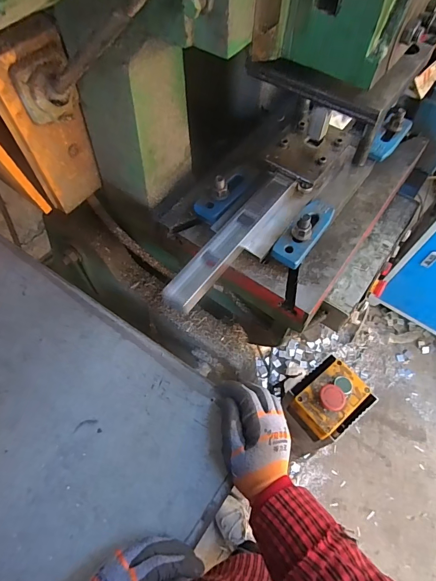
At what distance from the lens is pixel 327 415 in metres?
0.55

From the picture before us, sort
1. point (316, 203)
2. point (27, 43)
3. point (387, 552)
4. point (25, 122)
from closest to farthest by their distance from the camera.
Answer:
1. point (27, 43)
2. point (25, 122)
3. point (316, 203)
4. point (387, 552)

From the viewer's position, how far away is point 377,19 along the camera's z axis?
1.247 ft

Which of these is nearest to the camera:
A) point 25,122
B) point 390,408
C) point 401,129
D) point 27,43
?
point 27,43

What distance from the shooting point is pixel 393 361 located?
1.39m

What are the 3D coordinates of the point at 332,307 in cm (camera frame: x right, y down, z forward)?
(22.0, 3.3, 68.7)

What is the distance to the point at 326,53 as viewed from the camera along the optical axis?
0.43 metres

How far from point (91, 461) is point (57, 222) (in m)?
0.61

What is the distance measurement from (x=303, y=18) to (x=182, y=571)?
0.61 meters

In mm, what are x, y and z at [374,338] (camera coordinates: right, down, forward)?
(618, 189, 1420)

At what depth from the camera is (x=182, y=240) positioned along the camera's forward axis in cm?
65.3

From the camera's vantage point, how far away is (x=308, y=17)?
1.361 ft

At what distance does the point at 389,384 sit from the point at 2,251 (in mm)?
1324

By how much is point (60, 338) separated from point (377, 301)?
127.2 cm

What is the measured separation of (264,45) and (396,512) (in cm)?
134.7

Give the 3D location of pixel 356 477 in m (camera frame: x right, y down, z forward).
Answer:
(0.462, 0.625, 1.200)

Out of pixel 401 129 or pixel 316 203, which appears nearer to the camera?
pixel 316 203

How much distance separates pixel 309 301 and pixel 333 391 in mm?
140

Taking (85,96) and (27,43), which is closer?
(27,43)

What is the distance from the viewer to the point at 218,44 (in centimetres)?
37.2

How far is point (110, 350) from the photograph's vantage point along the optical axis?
50.4 centimetres

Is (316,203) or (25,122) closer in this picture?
(25,122)

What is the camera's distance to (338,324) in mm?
701
